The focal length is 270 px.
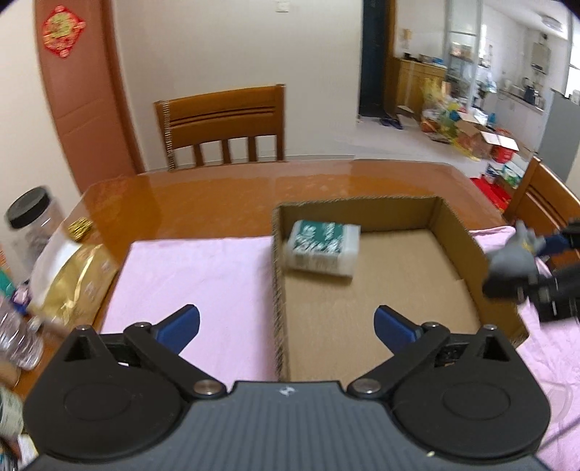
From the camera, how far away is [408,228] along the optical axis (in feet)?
1.275

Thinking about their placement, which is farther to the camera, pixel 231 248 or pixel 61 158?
pixel 61 158

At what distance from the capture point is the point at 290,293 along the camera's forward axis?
1.019 ft

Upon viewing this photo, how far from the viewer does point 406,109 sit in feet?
10.084

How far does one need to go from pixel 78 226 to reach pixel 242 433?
0.554 metres

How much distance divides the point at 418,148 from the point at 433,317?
8.998 feet

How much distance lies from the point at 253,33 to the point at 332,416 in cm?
199.7

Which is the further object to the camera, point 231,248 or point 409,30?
point 409,30

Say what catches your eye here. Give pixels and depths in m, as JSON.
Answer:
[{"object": "white cotton swab box", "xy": [323, 250], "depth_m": 0.303}, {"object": "toy", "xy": [515, 257], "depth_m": 0.135}]

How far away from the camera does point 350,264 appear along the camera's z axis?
30.5 centimetres

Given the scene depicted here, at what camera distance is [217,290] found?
33.0 cm

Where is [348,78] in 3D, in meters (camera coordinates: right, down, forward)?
(0.455, -1.212, 1.675)

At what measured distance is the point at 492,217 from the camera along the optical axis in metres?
0.436

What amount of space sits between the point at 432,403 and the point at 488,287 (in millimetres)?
151

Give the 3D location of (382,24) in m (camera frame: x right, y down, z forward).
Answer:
(1.331, -3.031, 2.633)

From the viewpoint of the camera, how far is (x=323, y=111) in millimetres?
1861

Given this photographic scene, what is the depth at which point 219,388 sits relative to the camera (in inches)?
2.33

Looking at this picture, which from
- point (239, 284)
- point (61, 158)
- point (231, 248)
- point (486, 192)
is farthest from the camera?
point (486, 192)
